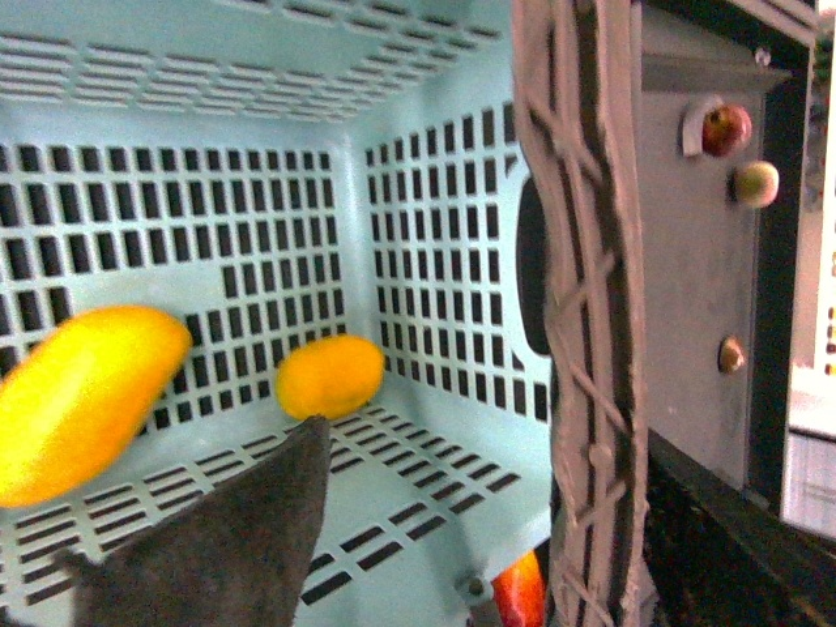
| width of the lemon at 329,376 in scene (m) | 0.084 |
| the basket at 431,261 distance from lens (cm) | 35.7 |
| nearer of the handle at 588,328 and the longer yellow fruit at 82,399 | handle |
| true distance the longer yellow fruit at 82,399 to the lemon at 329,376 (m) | 0.149 |
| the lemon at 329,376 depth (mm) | 361 |
